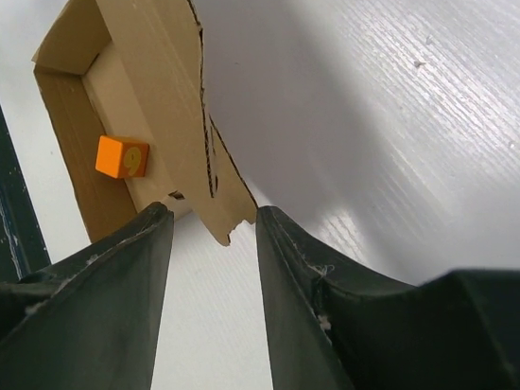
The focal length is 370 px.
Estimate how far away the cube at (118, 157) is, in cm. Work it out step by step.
Actual size ≈ 4.1 cm
Edges: (96, 154), (147, 161)
Size in pixels = √((147 - 96)² + (161 - 154)²) = 51 px
Depth = focal length · actual size / size in pixels = 370 · 4.1 / 51 = 29.7 cm
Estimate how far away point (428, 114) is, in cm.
18.5
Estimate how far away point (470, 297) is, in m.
0.032
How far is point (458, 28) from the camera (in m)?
0.179
